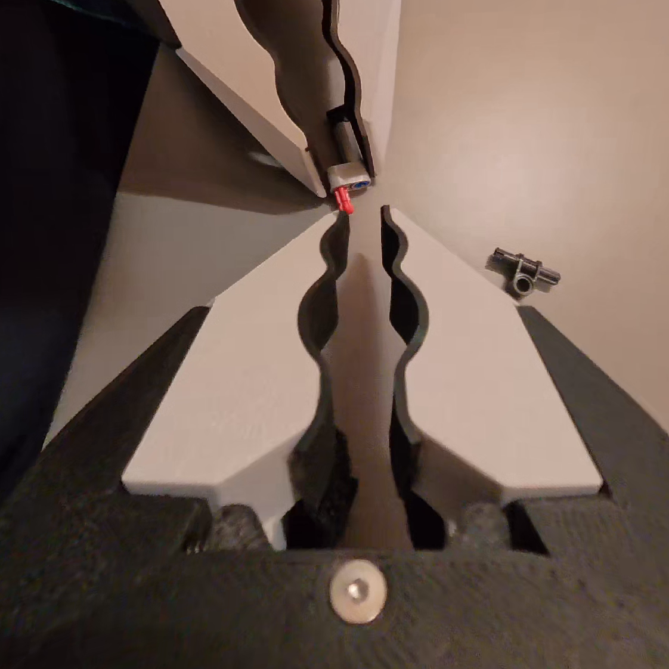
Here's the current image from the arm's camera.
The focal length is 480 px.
How far off is the point at column 585, row 63 from whoever took this picture (centimeters)?
17.4 cm

Does the gap between the lens and the point at column 619, row 299 exceed 10 cm? True or false?
True

Depth reading at the point at column 153, row 515 (centimeters)?
6.6 cm

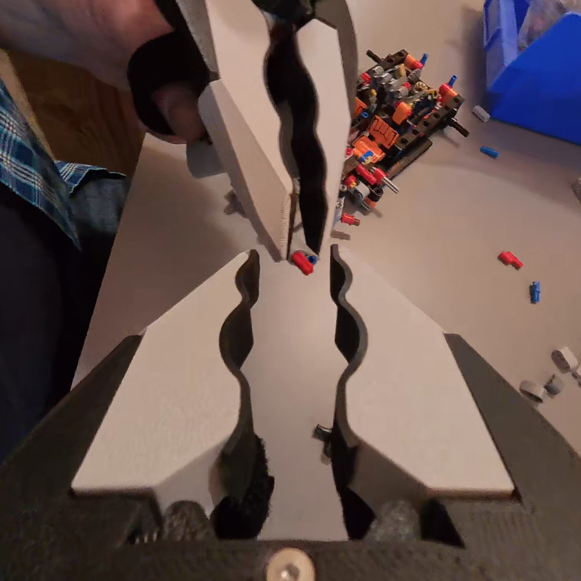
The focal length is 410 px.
How far off is the partly built model at column 393, row 120 from whoever took this picture (centimeters)?
31.2 cm

Does the gap between the lens and the red pin at column 300, row 261 exceed 30 cm? True or false?
False

Depth reading at the point at column 221, row 399 (centimeters)?
7.7 cm

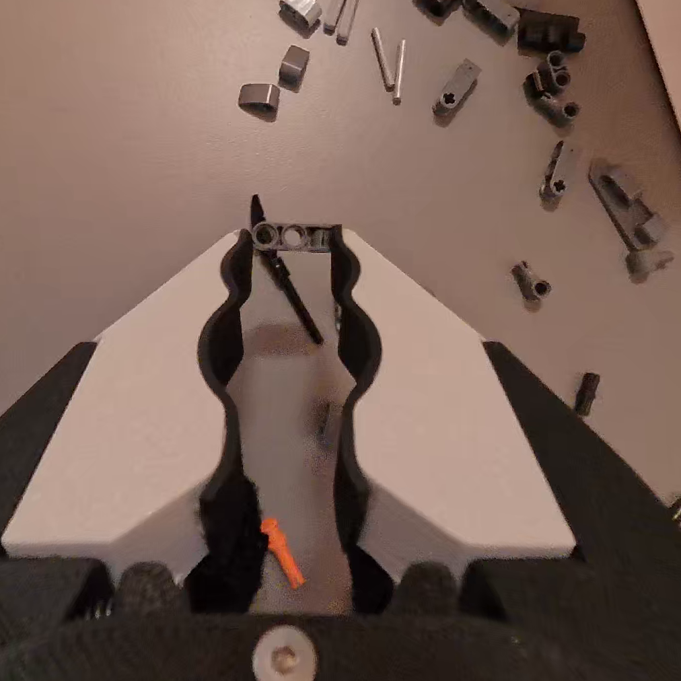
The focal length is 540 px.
How far off is the point at column 672, row 616 from whoever took this picture (centimeters)?
6.4 cm

Does the gap between the lens and the orange pin at column 282, row 550 exceed 40 cm? True or false?
False

Depth reading at the point at column 556, row 4 (centimeters)?
21.6 cm

